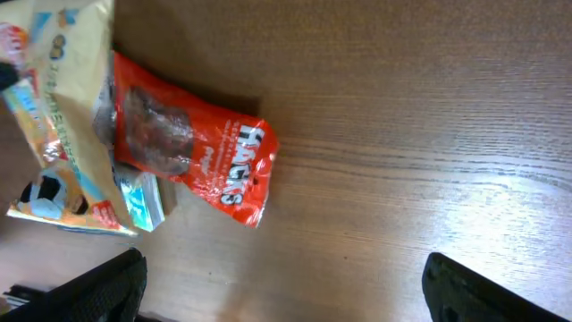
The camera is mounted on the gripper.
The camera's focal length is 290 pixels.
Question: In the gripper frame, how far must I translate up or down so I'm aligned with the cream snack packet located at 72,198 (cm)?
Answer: You'd move 5.9 cm down.

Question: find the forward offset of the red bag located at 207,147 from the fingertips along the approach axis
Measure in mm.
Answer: About 148 mm along the axis.

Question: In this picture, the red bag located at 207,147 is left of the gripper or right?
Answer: Left, no doubt.

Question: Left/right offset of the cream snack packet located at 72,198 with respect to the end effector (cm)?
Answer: It's 17.8 cm to the left.

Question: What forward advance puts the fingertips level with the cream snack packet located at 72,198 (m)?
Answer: About 0.134 m, forward only.

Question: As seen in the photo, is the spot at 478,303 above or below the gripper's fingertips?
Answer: The spot at 478,303 appears below the gripper's fingertips in the photo.

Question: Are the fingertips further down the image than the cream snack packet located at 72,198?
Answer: Yes.

